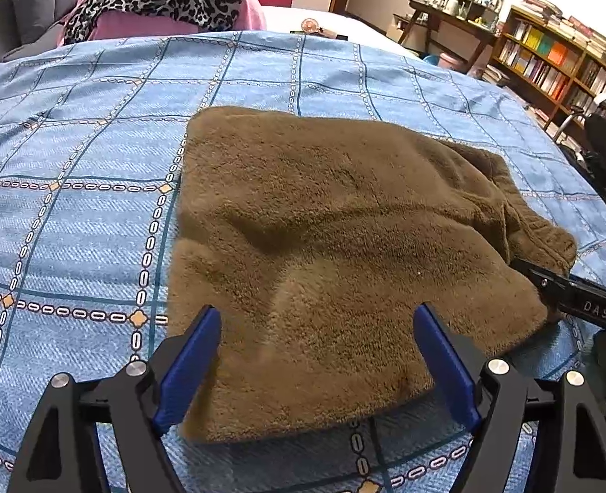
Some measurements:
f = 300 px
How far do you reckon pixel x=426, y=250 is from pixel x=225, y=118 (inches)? 6.7 inches
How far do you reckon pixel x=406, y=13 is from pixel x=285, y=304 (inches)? 169.7 inches
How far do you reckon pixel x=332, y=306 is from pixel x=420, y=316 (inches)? 1.9 inches
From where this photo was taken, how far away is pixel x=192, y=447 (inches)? Looks like 5.2 inches.
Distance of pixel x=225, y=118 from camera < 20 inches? yes
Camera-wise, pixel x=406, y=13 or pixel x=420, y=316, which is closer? pixel x=420, y=316
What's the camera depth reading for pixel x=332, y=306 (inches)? About 5.6 inches from the camera.
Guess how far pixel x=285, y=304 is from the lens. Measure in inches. 5.8 inches or so.
